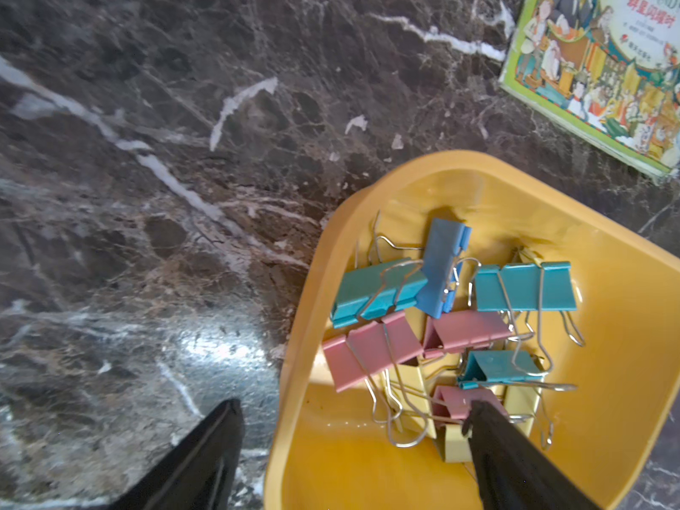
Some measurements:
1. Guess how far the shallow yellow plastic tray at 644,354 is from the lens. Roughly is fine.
0.18 m
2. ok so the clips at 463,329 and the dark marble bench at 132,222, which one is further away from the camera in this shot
The clips
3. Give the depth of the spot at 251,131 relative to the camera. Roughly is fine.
0.13 m
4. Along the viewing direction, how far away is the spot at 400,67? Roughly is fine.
0.15 m
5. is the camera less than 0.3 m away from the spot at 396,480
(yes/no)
Yes
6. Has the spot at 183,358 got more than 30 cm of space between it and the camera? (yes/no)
No
